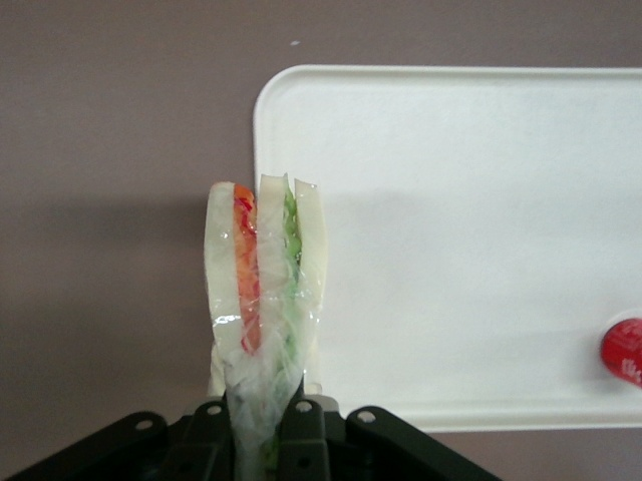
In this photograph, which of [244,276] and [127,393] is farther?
[127,393]

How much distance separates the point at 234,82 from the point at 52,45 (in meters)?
0.119

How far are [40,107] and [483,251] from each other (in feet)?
1.066

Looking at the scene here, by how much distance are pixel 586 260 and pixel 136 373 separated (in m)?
0.355

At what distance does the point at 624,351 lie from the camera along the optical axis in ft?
0.955

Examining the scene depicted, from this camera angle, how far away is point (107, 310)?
0.953ft

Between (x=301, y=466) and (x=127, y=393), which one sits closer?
(x=301, y=466)

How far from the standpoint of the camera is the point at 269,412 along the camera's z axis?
0.409 ft

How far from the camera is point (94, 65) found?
25.7 centimetres

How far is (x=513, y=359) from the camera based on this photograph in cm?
30.5

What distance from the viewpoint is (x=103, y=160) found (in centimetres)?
26.9

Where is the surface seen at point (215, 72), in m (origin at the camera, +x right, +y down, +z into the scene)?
(-0.073, -0.116, 0.260)

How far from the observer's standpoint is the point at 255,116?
26.3cm

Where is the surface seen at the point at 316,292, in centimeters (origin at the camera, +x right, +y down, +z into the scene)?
(-0.3, 1.9, 16.1)

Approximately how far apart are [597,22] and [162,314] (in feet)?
1.204

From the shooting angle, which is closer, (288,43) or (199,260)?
(288,43)

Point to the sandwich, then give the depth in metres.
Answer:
(267,282), 0.151 metres

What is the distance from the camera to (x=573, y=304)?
29.8cm
